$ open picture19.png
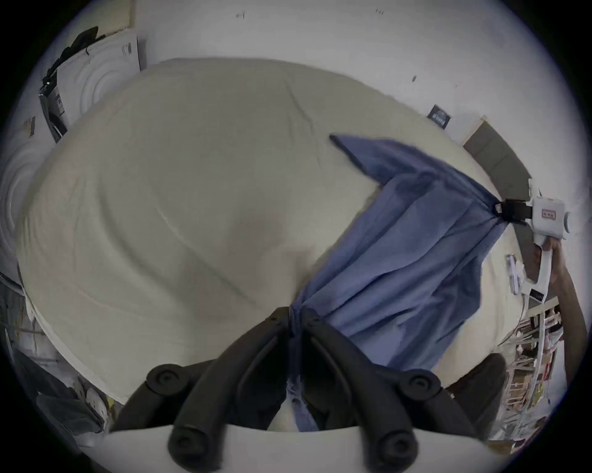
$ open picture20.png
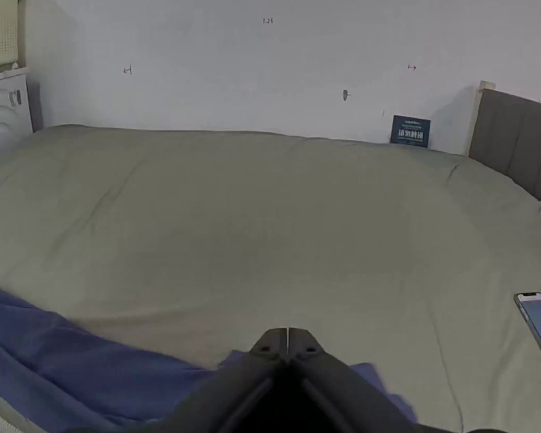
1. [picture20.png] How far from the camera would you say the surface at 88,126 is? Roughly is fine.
roughly 48 inches
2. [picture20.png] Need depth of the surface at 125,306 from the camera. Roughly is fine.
roughly 14 inches
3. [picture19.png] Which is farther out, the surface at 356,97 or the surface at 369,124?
the surface at 356,97
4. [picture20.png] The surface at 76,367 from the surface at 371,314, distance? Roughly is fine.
roughly 14 inches
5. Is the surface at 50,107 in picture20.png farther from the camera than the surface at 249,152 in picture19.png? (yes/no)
yes
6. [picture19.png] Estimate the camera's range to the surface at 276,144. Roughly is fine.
roughly 8 inches
